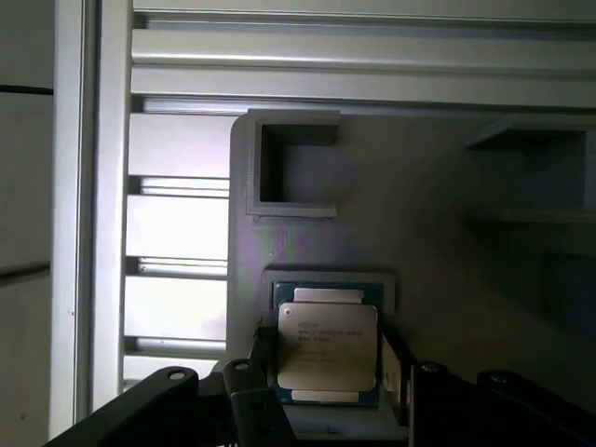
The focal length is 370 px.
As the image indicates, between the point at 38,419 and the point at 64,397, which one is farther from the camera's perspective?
the point at 38,419

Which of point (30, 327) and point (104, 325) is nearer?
point (104, 325)

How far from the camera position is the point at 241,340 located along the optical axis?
0.172 meters

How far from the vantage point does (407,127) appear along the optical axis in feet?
0.552

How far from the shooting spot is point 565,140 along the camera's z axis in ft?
0.455

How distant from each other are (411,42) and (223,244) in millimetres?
131

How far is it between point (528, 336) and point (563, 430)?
0.102 metres

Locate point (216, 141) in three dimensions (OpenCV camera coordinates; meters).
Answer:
(-0.040, -0.042, 0.177)

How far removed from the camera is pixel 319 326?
0.157 metres

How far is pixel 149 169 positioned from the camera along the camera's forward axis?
17.8 centimetres

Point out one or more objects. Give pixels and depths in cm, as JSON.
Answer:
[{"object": "cpu", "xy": [326, 339], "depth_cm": 15.6}, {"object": "grey plastic tray", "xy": [419, 187], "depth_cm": 16.8}]

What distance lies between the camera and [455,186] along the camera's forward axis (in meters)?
0.168

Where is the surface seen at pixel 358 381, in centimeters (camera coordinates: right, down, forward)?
(2.6, 6.6, 15.7)

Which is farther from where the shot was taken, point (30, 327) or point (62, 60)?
point (30, 327)

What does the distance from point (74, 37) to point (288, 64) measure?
0.343 feet

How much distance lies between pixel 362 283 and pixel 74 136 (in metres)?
0.154

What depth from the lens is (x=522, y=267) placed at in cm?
16.8

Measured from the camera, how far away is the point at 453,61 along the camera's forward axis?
0.173 meters
